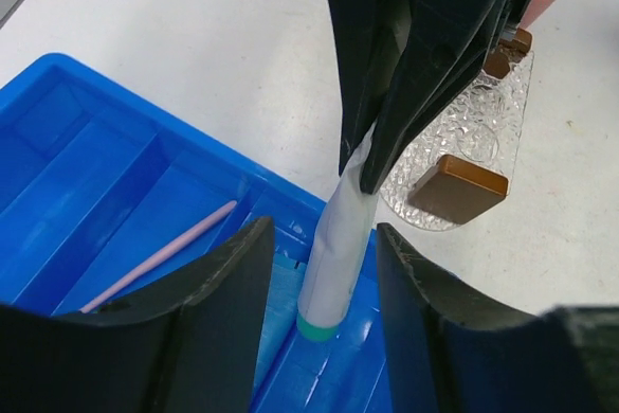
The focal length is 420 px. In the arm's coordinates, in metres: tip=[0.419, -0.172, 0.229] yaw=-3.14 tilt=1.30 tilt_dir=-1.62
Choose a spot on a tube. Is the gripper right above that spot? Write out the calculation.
Tube: pixel (337, 262)
Where the gripper would land: (285, 301)
Gap right in the picture ≈ 0.017 m
Gap up in the picture ≈ 0.003 m
Picture right, in the arm's axes = (cos(yaw), sin(yaw)) = (cos(-3.14), sin(-3.14)) = (-1.000, -0.002)
Picture up, in the arm's axes = (-sin(yaw), cos(yaw)) = (0.002, -1.000)
Move = gap right · picture right + gap up · picture up = 0.017 · (-1.000, -0.002) + 0.003 · (0.002, -1.000) = (-0.017, -0.003) m
Goal = tip + move = (0.419, -0.172) + (-0.017, -0.003) = (0.402, -0.175) m
Distance to move = √((-0.017)² + (-0.003)²) = 0.017 m
Lined up (within 0.02 m)? 0.017 < 0.02, so yes
